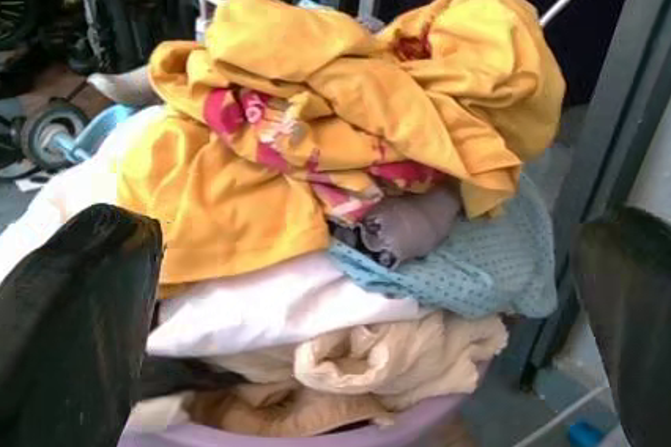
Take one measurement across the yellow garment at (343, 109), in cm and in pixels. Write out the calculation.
Physical span ≈ 27.7 cm
Opposite edges: (117, 167), (552, 56)
Apparent span = √((552 − 117)² + (167 − 56)²) = 449 px
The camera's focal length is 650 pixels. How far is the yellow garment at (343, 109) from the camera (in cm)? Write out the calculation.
Depth = focal length × physical span ÷ apparent span = 650 × 27.7 ÷ 449 = 40.1 cm
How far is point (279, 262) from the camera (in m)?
0.368
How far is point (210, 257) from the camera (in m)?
0.367
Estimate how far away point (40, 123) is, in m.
1.561
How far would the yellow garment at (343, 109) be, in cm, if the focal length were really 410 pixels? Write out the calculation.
Depth = focal length × physical span ÷ apparent span = 410 × 27.7 ÷ 449 = 25.3 cm
